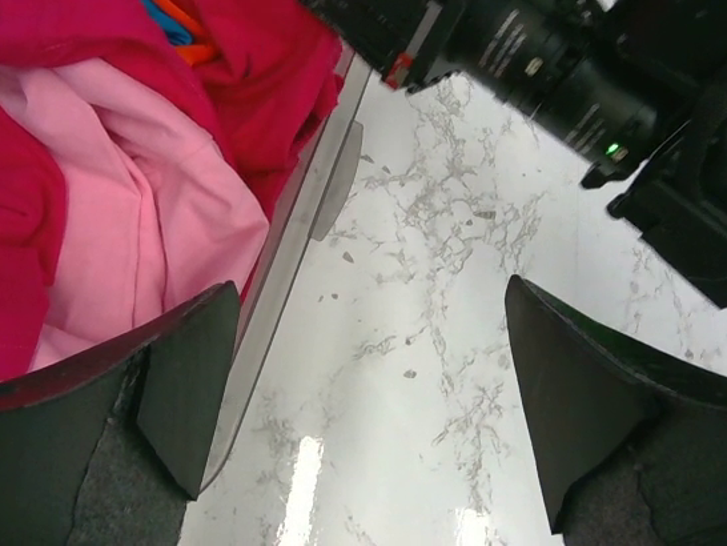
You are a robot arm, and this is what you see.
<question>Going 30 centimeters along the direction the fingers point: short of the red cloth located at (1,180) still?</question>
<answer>no</answer>
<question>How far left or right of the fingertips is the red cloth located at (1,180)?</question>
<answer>left by 20.2 centimeters</answer>
